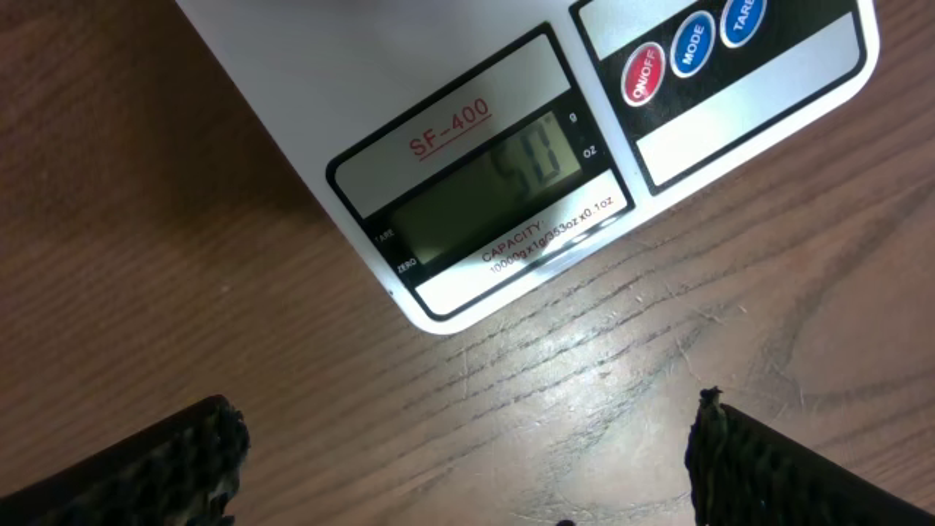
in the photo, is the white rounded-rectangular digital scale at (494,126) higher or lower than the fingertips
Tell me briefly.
In the photo, the white rounded-rectangular digital scale at (494,126) appears higher than the fingertips.

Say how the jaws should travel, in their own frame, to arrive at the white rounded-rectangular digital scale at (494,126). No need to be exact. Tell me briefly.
It's 0.01 metres right, 0.05 metres up and 0.06 metres forward.

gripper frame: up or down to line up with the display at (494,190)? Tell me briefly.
You'd move up.

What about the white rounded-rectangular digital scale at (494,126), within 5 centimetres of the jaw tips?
No

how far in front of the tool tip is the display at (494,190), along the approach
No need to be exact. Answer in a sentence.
The approach depth from the fingertips to the display at (494,190) is about 0.06 metres.

